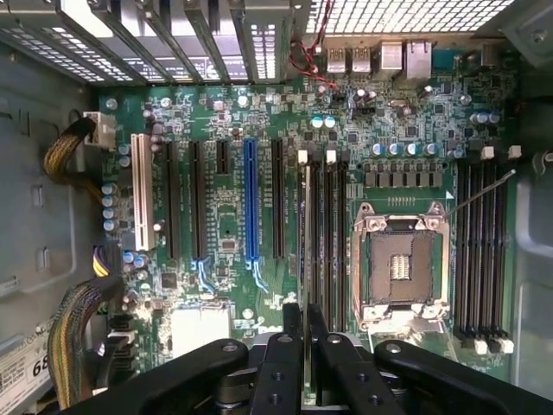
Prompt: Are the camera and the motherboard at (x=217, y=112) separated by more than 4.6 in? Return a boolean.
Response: True

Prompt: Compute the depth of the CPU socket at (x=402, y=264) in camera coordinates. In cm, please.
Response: The CPU socket at (x=402, y=264) is at a depth of 26.6 cm.

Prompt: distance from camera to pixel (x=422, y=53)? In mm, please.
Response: From where the picture was taken, pixel (x=422, y=53) is about 227 mm away.

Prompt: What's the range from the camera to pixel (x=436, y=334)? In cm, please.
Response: Measured from the camera, pixel (x=436, y=334) is 27.0 cm away.

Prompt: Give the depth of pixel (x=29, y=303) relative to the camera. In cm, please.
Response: Pixel (x=29, y=303) is at a depth of 19.5 cm.

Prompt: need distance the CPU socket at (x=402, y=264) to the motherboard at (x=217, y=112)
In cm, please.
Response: Going straight from the CPU socket at (x=402, y=264) to the motherboard at (x=217, y=112) covers 18.5 cm.

